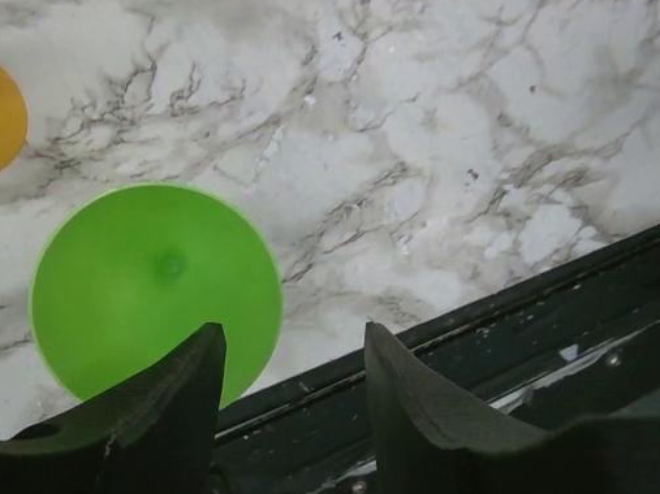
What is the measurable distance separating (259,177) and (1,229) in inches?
6.24

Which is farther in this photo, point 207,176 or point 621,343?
point 621,343

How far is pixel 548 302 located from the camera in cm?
41.0

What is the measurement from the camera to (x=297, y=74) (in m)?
0.339

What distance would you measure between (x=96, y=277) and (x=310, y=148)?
19.1cm

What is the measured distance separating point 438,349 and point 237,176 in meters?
0.196

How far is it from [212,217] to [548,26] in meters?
0.324

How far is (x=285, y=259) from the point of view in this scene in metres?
0.347

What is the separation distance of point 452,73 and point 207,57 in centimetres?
17.0

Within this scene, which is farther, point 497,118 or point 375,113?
point 497,118

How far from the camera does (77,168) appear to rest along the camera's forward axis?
307 mm

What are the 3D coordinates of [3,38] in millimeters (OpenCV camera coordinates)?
(-187, -120, 290)

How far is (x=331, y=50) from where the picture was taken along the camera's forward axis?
13.51 inches

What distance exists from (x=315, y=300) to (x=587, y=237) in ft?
0.754

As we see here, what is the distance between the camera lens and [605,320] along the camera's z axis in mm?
426

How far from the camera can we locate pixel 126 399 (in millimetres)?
88

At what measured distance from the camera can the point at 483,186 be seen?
384 millimetres

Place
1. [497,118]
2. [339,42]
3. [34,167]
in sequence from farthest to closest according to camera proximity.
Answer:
[497,118]
[339,42]
[34,167]

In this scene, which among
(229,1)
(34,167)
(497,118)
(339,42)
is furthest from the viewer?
(497,118)

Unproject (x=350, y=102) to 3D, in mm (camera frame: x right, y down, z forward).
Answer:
(14, -98, 350)

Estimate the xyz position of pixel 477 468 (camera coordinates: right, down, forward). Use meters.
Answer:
(0.013, 0.020, 0.046)

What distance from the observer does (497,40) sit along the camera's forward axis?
1.235 feet
